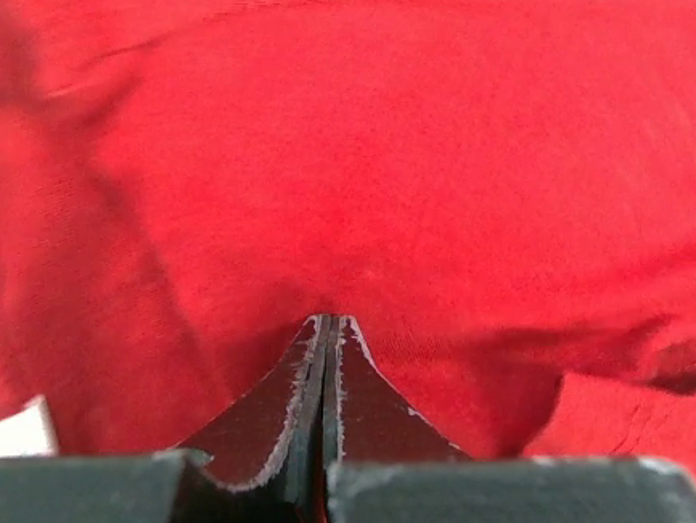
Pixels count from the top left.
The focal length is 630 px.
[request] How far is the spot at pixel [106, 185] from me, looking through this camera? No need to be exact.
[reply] Roughly 15 cm from the viewpoint.
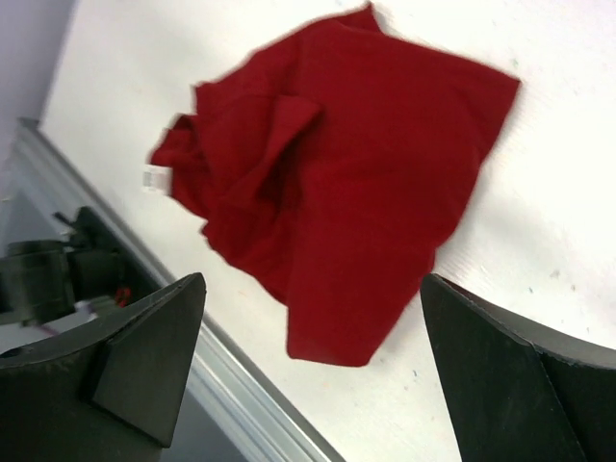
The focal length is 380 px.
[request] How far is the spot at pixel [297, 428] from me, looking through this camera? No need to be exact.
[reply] Roughly 40 cm from the viewpoint.
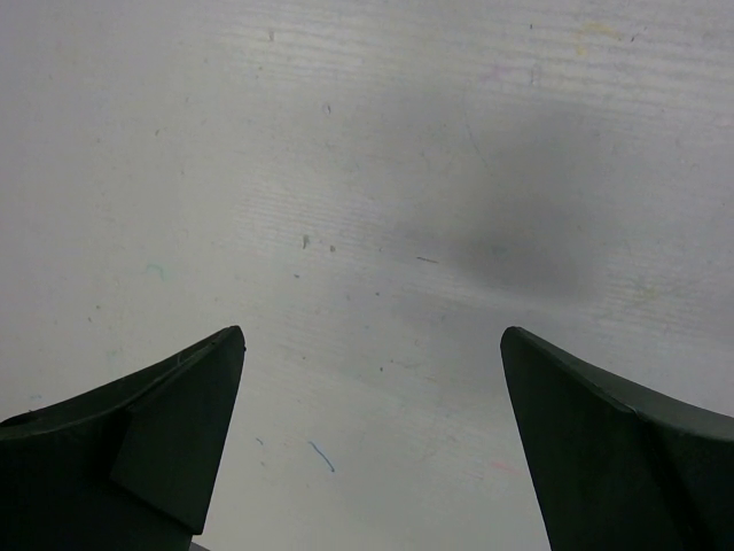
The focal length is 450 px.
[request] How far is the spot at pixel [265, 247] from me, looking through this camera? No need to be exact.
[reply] Roughly 24 cm from the viewpoint.
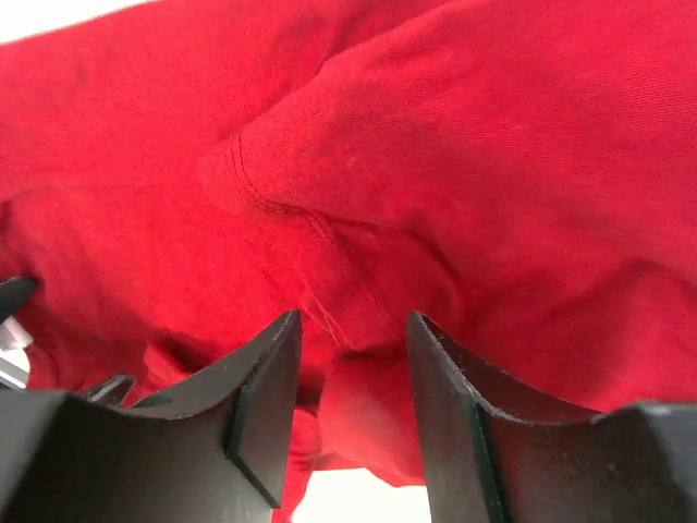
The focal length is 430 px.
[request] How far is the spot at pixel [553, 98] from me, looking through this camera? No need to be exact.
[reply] Roughly 12 cm from the viewpoint.
